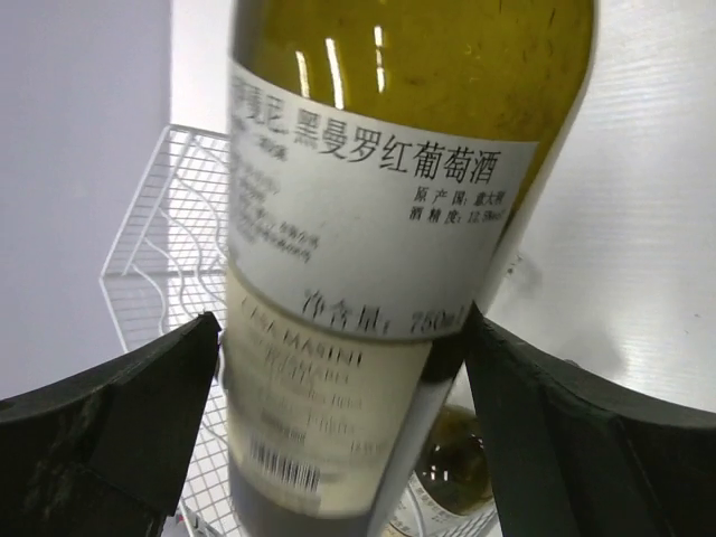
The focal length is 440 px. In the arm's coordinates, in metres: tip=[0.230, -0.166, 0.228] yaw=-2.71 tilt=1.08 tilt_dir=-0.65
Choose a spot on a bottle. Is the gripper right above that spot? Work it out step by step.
Bottle: at (396, 123)
Spot straight below the gripper: (342, 329)
Offset right in the image ≈ 0.063 m
Offset up in the image ≈ 0.041 m
Image right, in the arm's axes = (cos(yaw), sin(yaw)) = (cos(-2.71), sin(-2.71)) = (-0.908, -0.418)
Image up, in the arm's axes = (-sin(yaw), cos(yaw)) = (0.418, -0.908)
Move = offset right × image right + offset up × image up = 0.063 × (-0.908, -0.418) + 0.041 × (0.418, -0.908) = (-0.040, -0.064) m
New position = tip + move = (0.230, -0.166) + (-0.040, -0.064) = (0.190, -0.230) m
Length of the move = √((-0.040)² + (-0.064)²) = 0.075 m
Lined up (within 0.02 m)? 0.075 ≥ 0.02, so no
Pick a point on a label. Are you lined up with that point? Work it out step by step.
Label: at (366, 220)
Spot straight below the gripper: (342, 329)
Offset right in the image ≈ 0.053 m
Offset up in the image ≈ 0.027 m
Image right, in the arm's axes = (cos(yaw), sin(yaw)) = (cos(-2.71), sin(-2.71)) = (-0.908, -0.418)
Image up, in the arm's axes = (-sin(yaw), cos(yaw)) = (0.418, -0.908)
Move = offset right × image right + offset up × image up = 0.053 × (-0.908, -0.418) + 0.027 × (0.418, -0.908) = (-0.037, -0.047) m
New position = tip + move = (0.230, -0.166) + (-0.037, -0.047) = (0.193, -0.213) m
Length of the move = √((-0.037)² + (-0.047)²) = 0.060 m
Lined up (within 0.02 m)? 0.060 ≥ 0.02, so no
